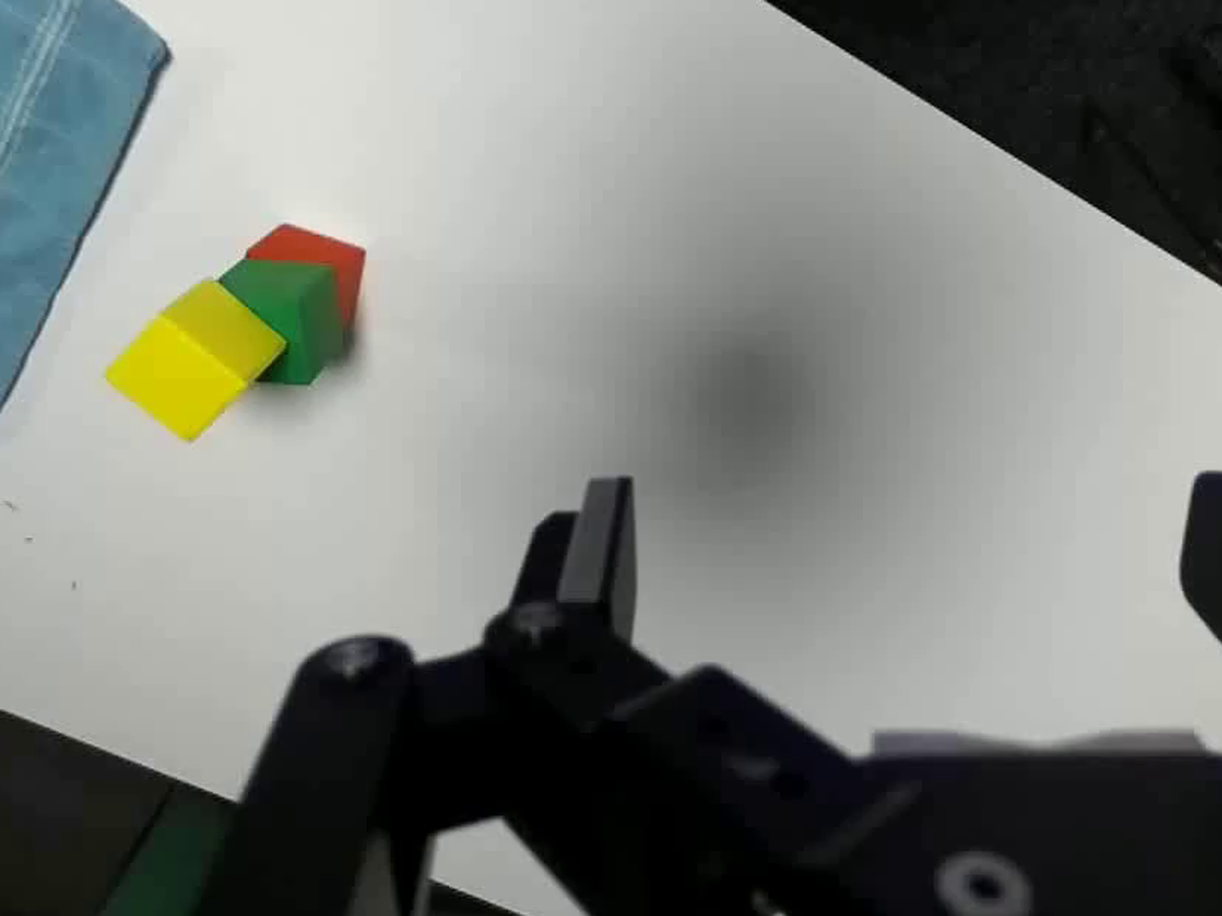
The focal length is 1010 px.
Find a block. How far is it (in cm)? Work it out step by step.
Pixel: (206, 347)
Opposite edges: (143, 409), (245, 306)
Size in the image = √((245 - 143)² + (409 - 306)²) = 145 px
Actual size ≈ 6.5 cm
Depth = focal length × actual size / size in the image = 1010 × 6.5 / 145 = 45.3 cm
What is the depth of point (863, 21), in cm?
122.8
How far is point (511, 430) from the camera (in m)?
0.647
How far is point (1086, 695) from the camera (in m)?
0.730
